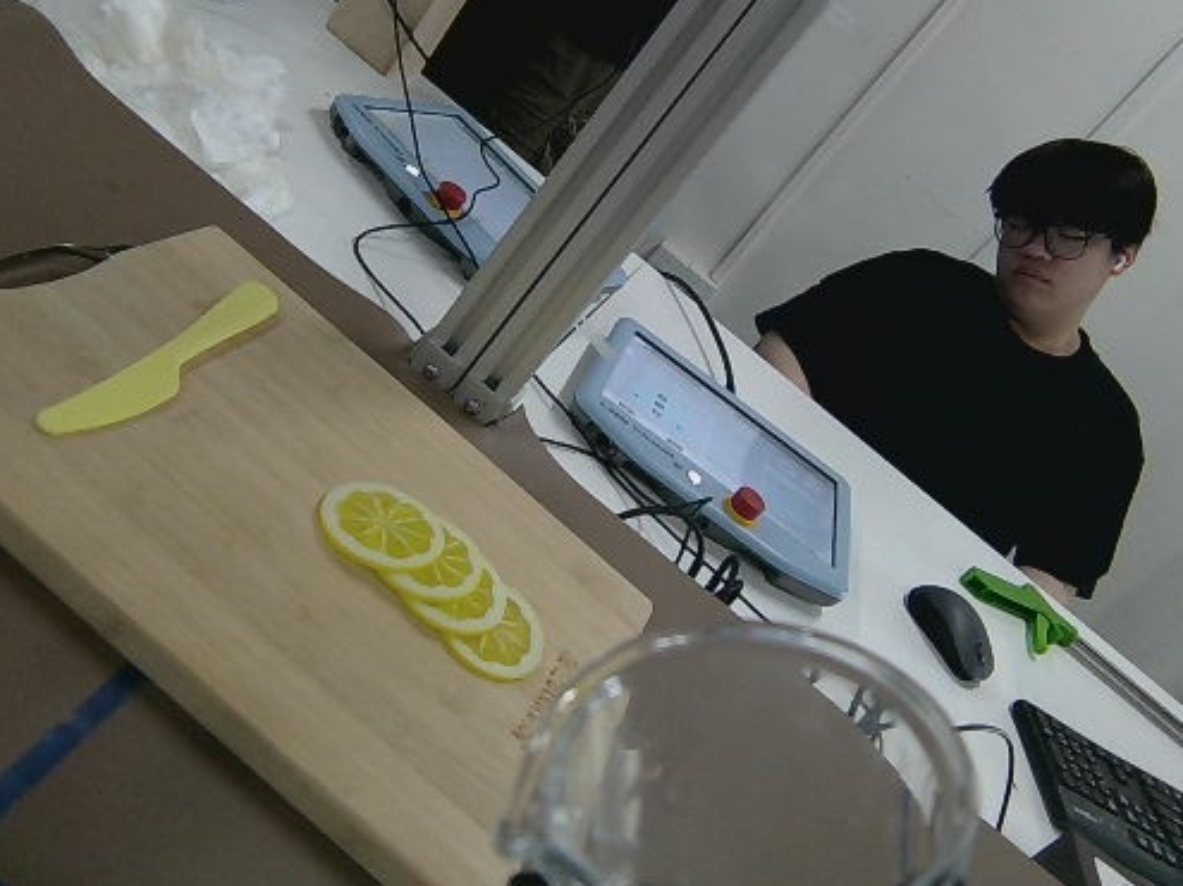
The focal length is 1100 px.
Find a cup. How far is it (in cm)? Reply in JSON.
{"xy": [742, 765], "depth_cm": 21.0}
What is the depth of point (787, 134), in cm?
248.6
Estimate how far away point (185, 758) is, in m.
0.40
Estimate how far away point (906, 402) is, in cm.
152.8
